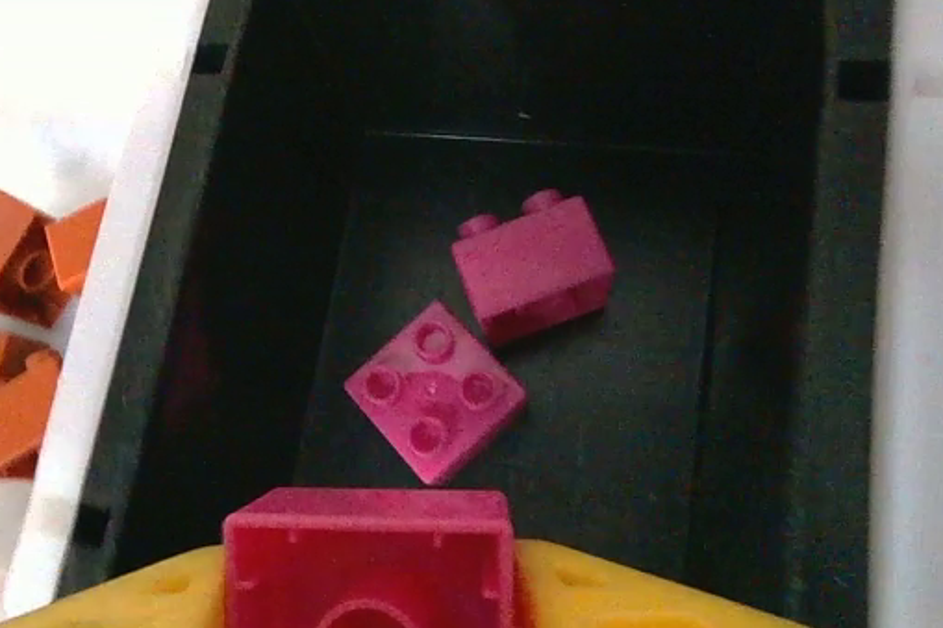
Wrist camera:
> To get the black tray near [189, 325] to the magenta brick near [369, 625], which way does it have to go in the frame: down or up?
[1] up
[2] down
2
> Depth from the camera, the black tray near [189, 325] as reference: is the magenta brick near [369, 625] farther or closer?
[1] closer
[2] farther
1
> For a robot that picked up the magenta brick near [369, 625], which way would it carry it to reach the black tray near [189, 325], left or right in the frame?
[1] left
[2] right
1
